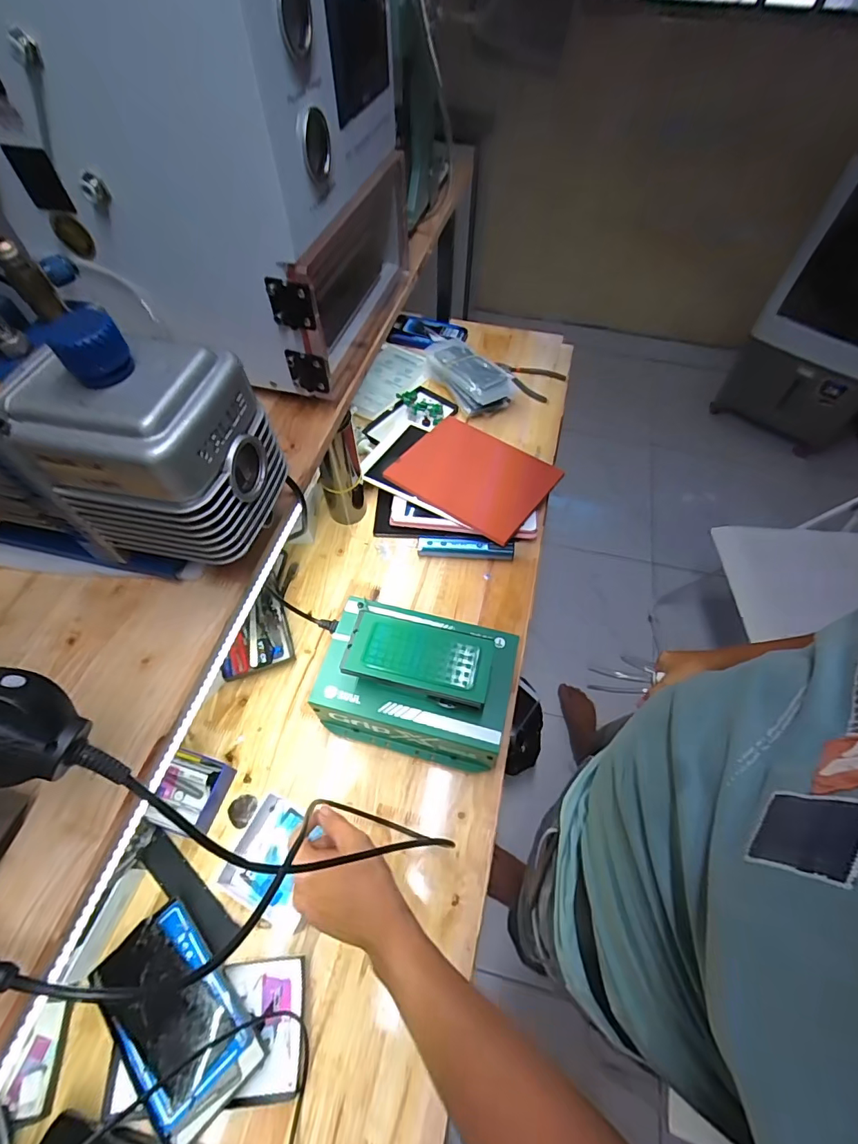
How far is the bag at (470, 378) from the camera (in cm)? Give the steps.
Opposite edges: (434, 343), (501, 407)
Real size ≈ 19.0 cm
Size in pixels = √((501 - 434)² + (407 - 343)²) = 93 px
Focal length ≈ 480 px
Depth = focal length × real size / size in pixels = 480 × 19.0 / 93 = 98.1 cm
